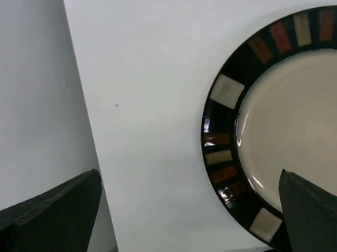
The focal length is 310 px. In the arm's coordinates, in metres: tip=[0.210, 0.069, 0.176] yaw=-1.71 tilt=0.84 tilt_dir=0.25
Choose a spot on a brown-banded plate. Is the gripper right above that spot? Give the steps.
Brown-banded plate: at (334, 119)
Spot straight below the gripper: (261, 140)
Offset right in the picture: about 0.065 m
Offset up in the picture: about 0.022 m
Picture right, in the arm's axes = (cos(yaw), sin(yaw)) = (cos(-1.71), sin(-1.71)) = (-0.139, -0.990)
Picture up, in the arm's axes = (-sin(yaw), cos(yaw)) = (0.990, -0.139)
Move = offset right * picture right + offset up * picture up = 0.065 * (-0.139, -0.990) + 0.022 * (0.990, -0.139) = (0.013, -0.067) m
Target = tip + move = (0.210, 0.069) + (0.013, -0.067) = (0.223, 0.002) m
Distance to move = sqrt(0.013^2 + (-0.067)^2) = 0.068 m
Lined up (within 0.02 m)? 0.068 >= 0.02, so no
